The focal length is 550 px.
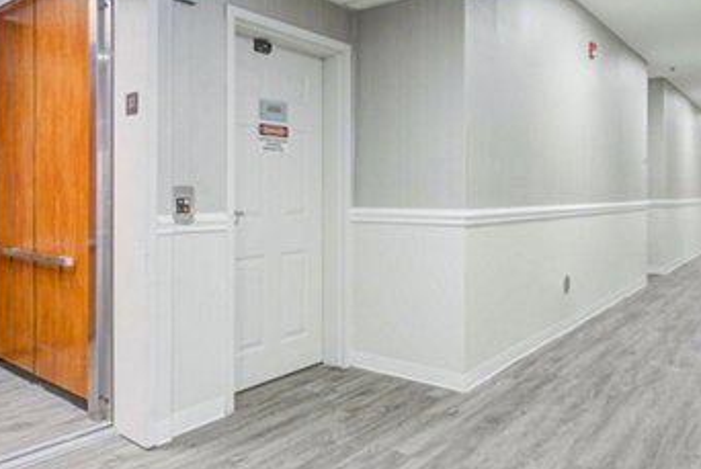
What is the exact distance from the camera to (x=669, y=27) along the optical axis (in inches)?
228

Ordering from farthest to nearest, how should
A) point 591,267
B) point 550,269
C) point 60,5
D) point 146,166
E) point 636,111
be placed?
point 636,111
point 591,267
point 550,269
point 60,5
point 146,166

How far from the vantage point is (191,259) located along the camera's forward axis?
3.05m

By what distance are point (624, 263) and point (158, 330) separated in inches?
225

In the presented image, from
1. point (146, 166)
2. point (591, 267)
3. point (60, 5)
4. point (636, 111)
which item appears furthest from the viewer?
point (636, 111)

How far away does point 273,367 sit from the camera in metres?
3.90

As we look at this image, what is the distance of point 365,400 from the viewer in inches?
140

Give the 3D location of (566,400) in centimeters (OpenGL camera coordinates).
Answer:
(136, -103, -360)

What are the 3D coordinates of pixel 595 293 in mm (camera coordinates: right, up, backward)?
(2552, -602, -5874)

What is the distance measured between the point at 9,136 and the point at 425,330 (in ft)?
11.0

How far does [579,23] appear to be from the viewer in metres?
5.28

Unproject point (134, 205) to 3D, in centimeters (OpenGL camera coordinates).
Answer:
(-115, 16, -289)

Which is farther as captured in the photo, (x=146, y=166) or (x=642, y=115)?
(x=642, y=115)

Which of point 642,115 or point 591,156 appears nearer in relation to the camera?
point 591,156

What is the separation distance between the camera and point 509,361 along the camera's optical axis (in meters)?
4.28

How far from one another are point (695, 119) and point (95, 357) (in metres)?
11.8

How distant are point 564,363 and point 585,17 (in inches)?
134

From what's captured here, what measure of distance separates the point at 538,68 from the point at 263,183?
2.54 m

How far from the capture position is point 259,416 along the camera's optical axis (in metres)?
3.30

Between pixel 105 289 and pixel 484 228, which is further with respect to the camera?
pixel 484 228

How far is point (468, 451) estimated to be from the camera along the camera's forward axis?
2.90 metres

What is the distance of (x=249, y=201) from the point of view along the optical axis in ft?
12.0

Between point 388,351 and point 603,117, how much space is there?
3.77 m
